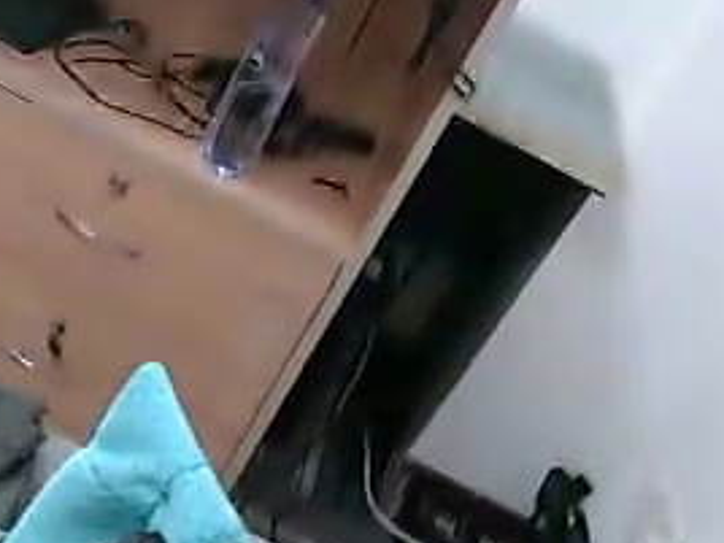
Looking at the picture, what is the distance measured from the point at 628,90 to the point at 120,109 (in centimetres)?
62.8

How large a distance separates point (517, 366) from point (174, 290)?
560mm

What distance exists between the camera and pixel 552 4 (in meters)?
1.534

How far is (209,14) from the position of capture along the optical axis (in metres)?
1.407

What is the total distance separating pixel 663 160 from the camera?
150.3 cm

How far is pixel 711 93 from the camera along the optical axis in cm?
146.5

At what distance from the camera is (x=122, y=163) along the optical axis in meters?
1.198

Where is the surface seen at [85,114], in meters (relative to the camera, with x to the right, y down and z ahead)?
(-0.269, -0.153, 1.190)

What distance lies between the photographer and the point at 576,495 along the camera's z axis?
1.637 meters

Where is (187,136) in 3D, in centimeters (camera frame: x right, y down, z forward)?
(-17.6, -13.7, 124.5)

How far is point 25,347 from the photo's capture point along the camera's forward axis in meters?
1.291

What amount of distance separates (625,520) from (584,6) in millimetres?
615

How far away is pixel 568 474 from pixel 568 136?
50.0 cm

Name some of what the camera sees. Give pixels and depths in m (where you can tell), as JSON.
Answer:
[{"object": "wooden cabinet", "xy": [182, 120], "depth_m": 1.270}, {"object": "teal shirt", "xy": [139, 484]}]

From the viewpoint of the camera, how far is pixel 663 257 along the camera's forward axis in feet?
5.004
